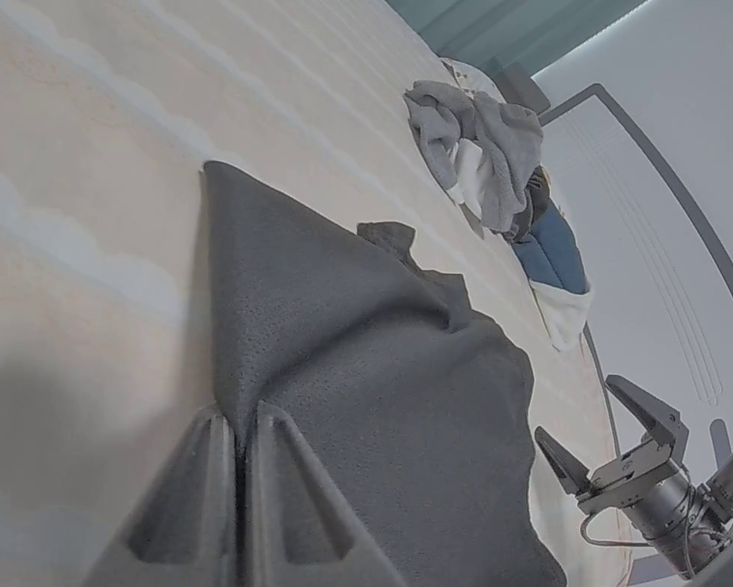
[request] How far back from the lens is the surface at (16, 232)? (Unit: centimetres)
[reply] 7.6
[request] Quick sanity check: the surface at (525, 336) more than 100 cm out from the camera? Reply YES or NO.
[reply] NO
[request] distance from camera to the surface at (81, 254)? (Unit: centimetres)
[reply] 9.2
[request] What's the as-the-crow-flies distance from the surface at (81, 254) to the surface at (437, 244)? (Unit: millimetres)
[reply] 298
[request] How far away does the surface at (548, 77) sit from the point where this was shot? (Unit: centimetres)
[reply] 155.4
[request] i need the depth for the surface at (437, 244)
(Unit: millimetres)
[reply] 351
